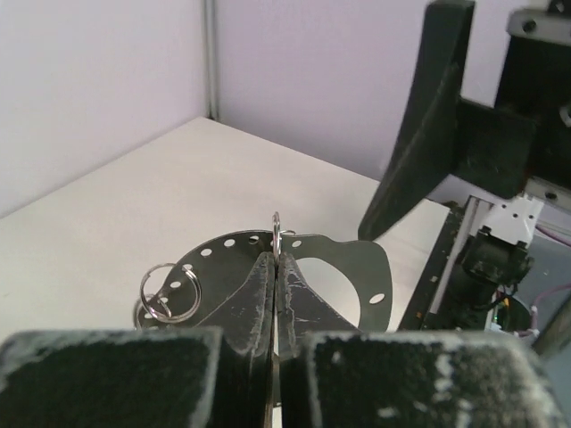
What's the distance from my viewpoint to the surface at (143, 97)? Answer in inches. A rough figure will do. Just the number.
35
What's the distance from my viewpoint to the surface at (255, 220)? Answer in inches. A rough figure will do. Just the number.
30
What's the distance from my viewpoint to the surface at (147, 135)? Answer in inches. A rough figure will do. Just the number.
37
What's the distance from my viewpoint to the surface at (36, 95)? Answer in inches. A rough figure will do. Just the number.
27
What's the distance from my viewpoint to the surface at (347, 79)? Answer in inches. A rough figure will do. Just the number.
34
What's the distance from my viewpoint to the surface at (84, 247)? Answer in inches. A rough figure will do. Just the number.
26
